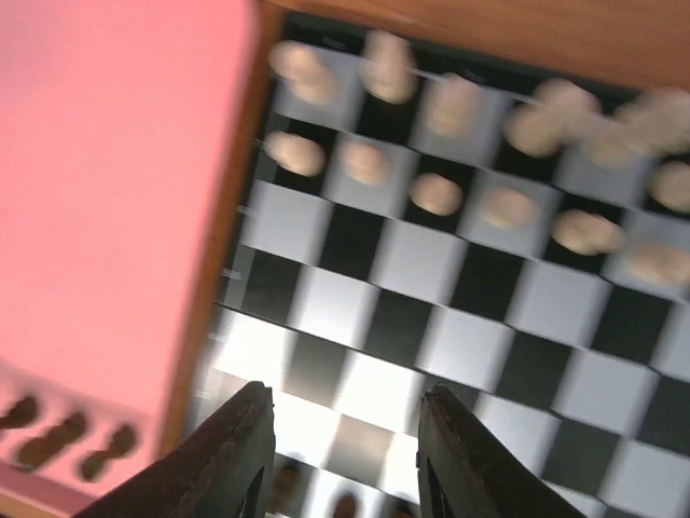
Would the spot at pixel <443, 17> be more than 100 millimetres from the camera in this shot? Yes.
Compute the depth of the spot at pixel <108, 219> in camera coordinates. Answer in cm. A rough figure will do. 23 centimetres.
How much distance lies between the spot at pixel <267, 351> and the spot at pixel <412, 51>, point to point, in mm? 154 millimetres.
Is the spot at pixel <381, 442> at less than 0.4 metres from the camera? Yes.
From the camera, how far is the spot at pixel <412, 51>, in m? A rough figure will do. 0.19 metres.
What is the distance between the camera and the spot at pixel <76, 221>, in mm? 231 millimetres.
